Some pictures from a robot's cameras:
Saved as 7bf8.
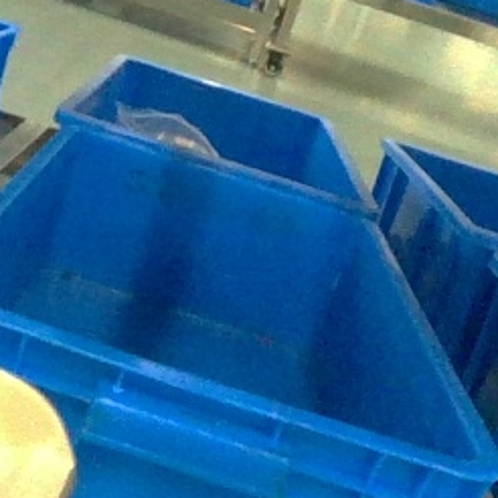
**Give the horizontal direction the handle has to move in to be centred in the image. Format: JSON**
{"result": "right"}

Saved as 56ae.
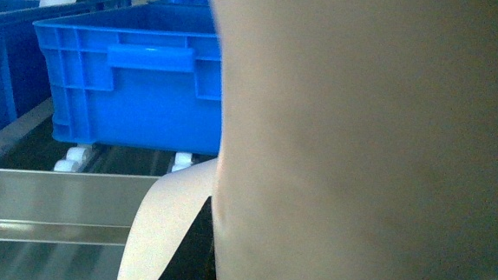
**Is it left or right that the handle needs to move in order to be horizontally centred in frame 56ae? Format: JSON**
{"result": "right"}

